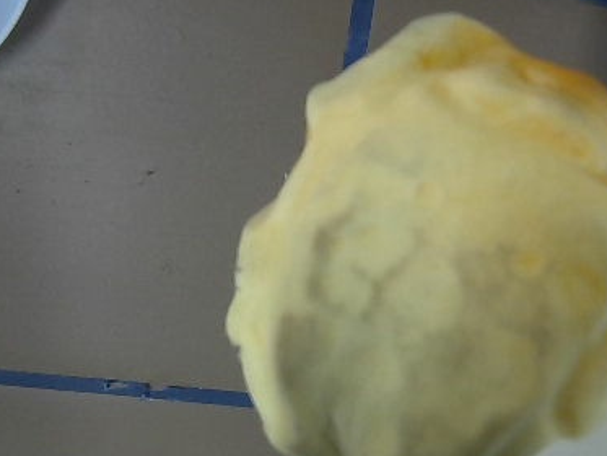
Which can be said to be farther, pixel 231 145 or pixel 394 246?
pixel 231 145

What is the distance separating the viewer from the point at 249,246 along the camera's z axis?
0.753 feet

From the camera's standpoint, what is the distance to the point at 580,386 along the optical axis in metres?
0.200

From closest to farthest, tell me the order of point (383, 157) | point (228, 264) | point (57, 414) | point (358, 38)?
point (383, 157), point (358, 38), point (228, 264), point (57, 414)

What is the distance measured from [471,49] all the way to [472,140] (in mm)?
38

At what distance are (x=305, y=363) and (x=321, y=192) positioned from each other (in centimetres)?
4.8

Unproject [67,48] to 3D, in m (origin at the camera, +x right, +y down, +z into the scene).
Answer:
(-0.110, -0.084, 0.355)

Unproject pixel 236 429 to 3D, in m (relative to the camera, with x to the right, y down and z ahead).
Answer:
(-0.038, 0.115, 0.436)

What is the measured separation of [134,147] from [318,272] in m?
0.197

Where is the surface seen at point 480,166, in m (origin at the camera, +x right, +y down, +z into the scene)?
(0.047, -0.016, 0.200)

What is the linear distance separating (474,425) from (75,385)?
0.298 meters

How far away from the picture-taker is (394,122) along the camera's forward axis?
0.214 metres

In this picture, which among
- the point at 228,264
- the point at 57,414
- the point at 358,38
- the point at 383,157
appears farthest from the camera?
the point at 57,414

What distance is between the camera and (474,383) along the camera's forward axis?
0.184 m

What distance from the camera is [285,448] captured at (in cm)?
20.2

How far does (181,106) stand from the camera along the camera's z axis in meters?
0.364

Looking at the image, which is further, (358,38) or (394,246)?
(358,38)

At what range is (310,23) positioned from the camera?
34.7cm

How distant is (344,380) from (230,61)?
205mm

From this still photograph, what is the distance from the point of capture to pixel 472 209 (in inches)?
7.69

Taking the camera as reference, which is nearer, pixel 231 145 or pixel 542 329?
pixel 542 329

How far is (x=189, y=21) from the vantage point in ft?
1.142

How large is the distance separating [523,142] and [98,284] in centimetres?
26.5
